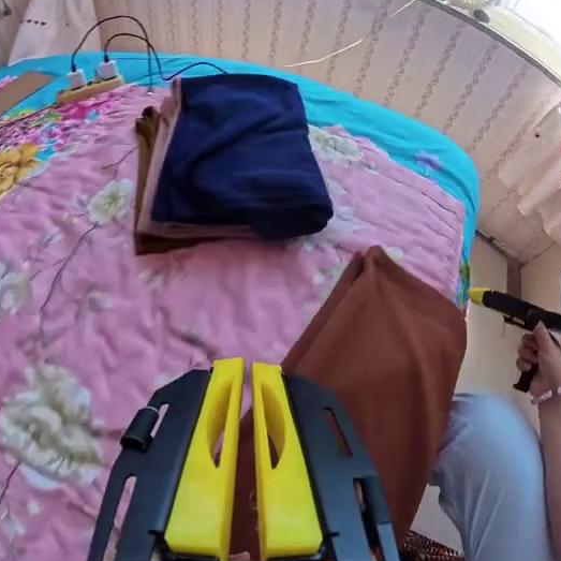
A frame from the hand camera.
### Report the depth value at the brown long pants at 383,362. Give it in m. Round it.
The brown long pants at 383,362 lies at roughly 0.40 m from the camera.

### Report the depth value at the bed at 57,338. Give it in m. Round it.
The bed at 57,338 lies at roughly 0.35 m from the camera.

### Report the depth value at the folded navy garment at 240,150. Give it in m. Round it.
The folded navy garment at 240,150 lies at roughly 0.51 m from the camera.

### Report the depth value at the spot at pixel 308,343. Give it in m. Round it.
The spot at pixel 308,343 lies at roughly 0.41 m from the camera.

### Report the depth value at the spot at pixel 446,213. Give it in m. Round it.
The spot at pixel 446,213 lies at roughly 0.65 m from the camera.

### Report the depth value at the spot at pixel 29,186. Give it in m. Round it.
The spot at pixel 29,186 lies at roughly 0.52 m from the camera.

